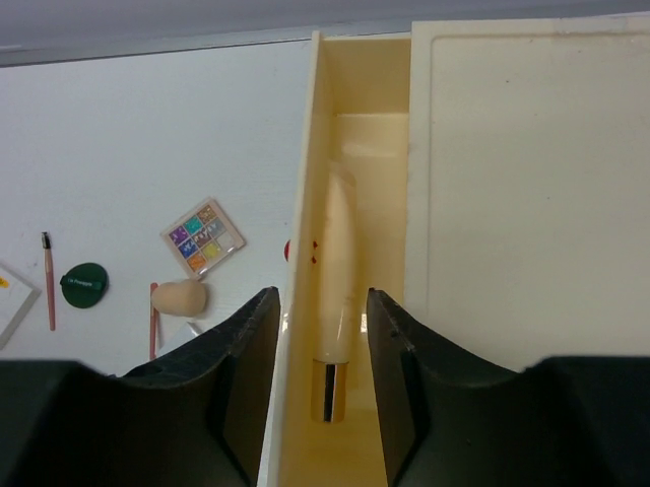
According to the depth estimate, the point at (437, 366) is 8 cm from the camera.
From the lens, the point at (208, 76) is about 50 cm away.
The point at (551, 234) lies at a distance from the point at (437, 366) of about 12 cm.
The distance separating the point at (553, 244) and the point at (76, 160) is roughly 53 cm.
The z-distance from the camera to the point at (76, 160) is 49 cm.
